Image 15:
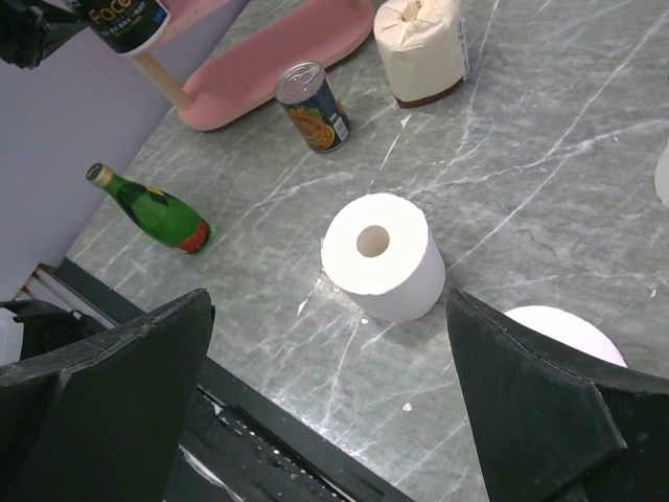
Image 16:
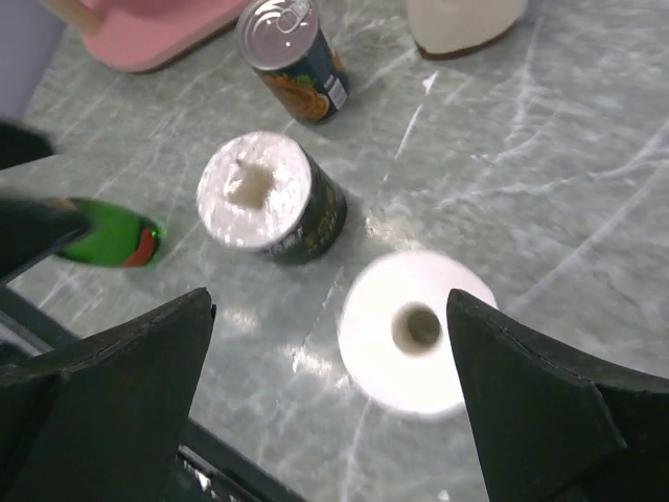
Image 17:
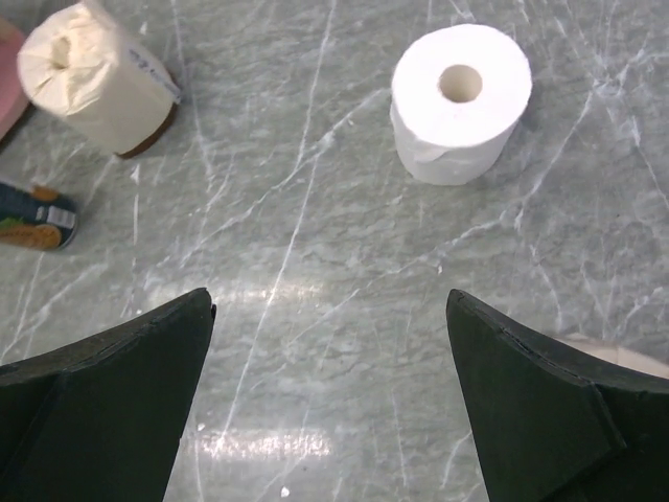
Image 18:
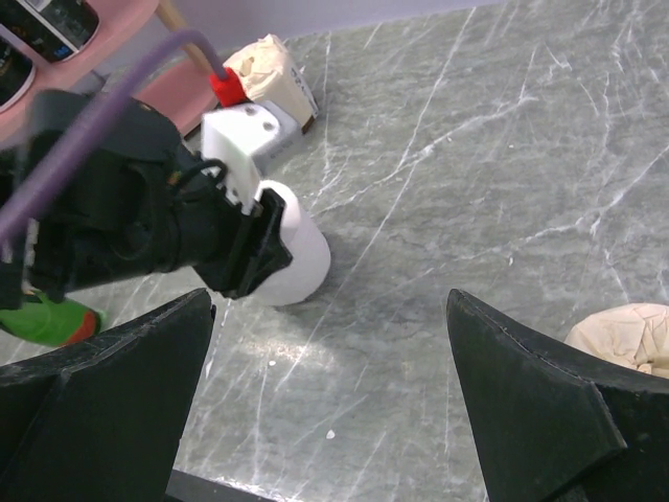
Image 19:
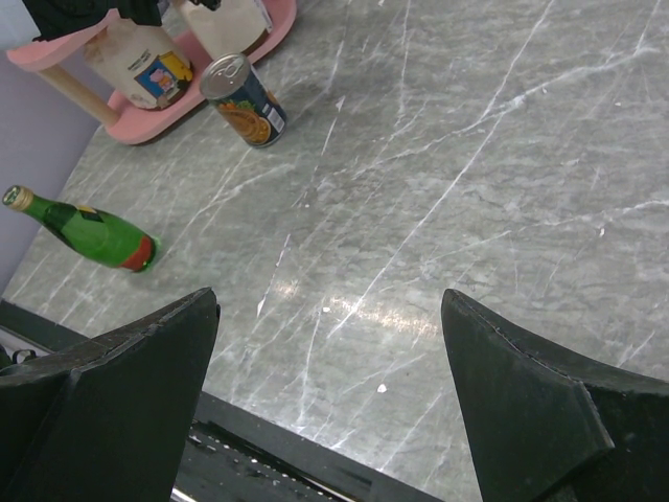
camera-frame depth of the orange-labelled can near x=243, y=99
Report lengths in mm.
Close to 518 millimeters.
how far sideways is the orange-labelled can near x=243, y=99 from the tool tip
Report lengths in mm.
It's 124 millimeters left.
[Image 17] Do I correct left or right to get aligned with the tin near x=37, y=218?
From what I can see, left.
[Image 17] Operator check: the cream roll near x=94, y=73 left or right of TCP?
I'd say left.
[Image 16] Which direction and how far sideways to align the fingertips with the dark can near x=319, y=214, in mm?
15 millimeters left, roughly.
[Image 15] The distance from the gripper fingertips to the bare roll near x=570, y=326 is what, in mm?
The bare roll near x=570, y=326 is 248 millimeters away.
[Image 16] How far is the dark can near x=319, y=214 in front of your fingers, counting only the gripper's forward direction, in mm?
Something like 161 millimeters.
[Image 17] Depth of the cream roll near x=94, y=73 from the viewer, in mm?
378 millimeters.
